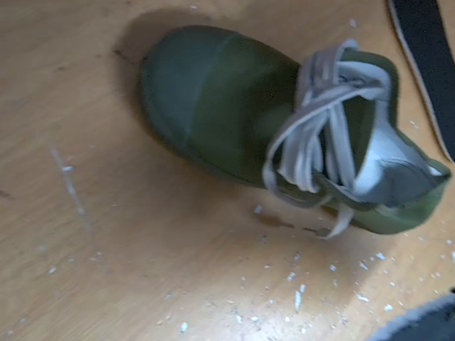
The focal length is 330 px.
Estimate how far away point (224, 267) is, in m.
0.267
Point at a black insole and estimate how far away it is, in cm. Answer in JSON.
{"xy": [414, 8], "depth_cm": 37.8}
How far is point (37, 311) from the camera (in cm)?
20.8
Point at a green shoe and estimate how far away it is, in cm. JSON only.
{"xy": [289, 128], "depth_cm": 20.3}
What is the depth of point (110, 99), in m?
0.234
